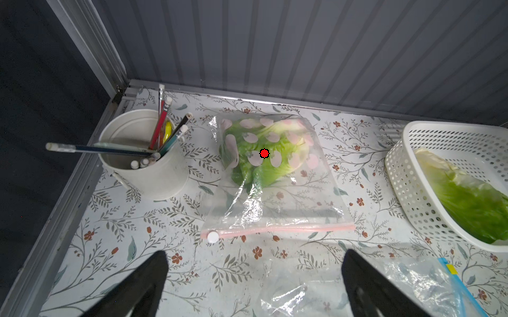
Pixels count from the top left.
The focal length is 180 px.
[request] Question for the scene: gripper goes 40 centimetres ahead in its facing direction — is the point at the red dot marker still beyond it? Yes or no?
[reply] no
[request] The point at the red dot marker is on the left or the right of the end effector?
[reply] right
